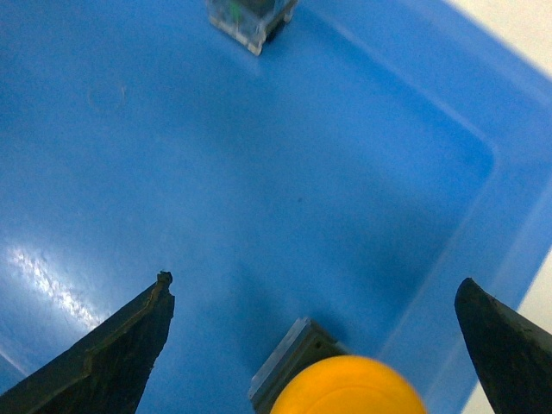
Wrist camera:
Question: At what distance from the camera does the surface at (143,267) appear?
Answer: About 0.153 metres.

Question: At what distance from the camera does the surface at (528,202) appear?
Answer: About 0.163 metres.

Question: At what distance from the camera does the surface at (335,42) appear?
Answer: About 0.189 metres.

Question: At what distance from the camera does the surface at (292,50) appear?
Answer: About 0.185 metres.

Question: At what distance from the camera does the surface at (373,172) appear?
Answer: About 0.177 metres.

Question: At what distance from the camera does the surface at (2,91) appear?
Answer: About 0.162 metres.

